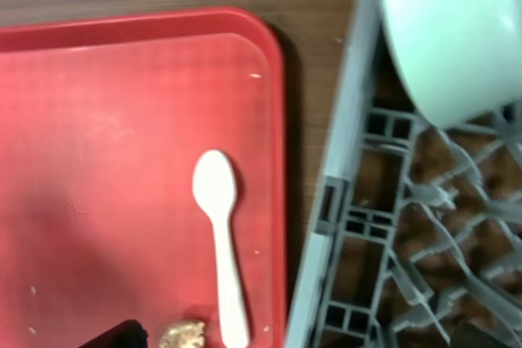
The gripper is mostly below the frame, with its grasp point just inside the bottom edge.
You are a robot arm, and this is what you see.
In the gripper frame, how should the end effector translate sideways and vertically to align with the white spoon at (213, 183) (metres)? left: 0.067 m, down: 0.035 m
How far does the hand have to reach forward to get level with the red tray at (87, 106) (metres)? 0.240 m
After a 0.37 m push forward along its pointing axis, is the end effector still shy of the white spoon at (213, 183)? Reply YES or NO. NO
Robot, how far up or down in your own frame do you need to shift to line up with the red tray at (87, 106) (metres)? up: 0.018 m
